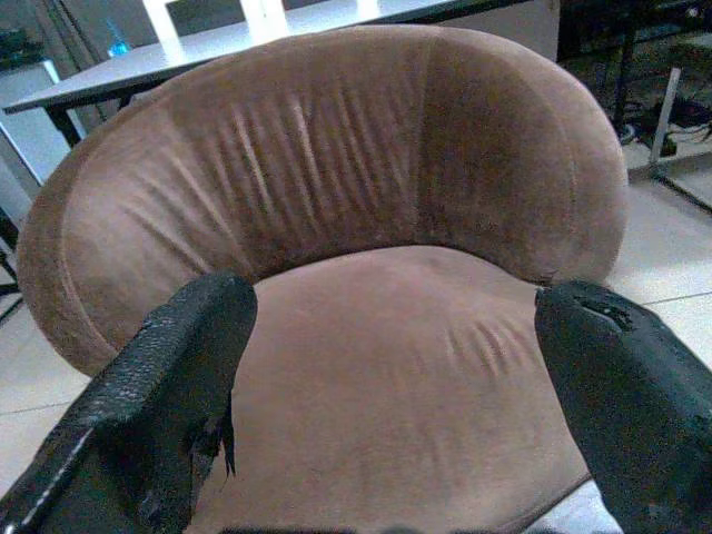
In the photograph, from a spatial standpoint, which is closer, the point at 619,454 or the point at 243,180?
the point at 619,454

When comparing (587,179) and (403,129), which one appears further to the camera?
(403,129)

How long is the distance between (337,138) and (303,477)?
1.758 ft

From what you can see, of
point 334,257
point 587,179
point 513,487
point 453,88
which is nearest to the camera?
point 513,487

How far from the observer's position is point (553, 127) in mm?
604

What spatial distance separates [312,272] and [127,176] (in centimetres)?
33.8

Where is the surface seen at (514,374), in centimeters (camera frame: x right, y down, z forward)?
(18.6, 13.0, 54.4)

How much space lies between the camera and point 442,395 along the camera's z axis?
53.4 centimetres

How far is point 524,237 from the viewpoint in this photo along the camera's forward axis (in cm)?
66.6

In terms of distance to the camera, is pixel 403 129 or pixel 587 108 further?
pixel 403 129

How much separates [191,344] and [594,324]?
0.220 ft

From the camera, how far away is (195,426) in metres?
0.07

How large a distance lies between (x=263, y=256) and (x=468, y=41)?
1.648ft

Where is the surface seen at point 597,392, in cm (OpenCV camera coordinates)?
(4.1, 2.2, 7.8)

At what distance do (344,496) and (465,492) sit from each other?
0.412 feet

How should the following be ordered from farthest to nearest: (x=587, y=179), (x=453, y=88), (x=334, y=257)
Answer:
(x=334, y=257) > (x=453, y=88) > (x=587, y=179)

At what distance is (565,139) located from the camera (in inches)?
23.42

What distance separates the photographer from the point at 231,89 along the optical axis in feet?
2.56

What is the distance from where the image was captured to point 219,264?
0.80 m

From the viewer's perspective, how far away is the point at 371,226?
83.1cm

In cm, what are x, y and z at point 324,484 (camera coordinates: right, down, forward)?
(-3.8, 23.3, 48.4)

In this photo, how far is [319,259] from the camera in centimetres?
86.1

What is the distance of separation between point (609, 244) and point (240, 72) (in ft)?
2.13
